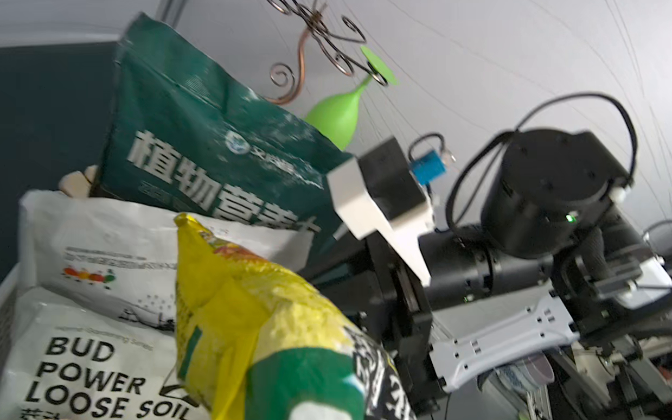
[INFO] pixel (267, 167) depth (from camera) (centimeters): 31.1
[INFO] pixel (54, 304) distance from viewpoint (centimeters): 24.4
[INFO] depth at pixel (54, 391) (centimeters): 26.1
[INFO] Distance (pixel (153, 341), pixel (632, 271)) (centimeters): 35.7
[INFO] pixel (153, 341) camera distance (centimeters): 27.6
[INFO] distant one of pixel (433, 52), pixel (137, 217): pixel (433, 52)
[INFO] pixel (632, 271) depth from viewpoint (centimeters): 25.3
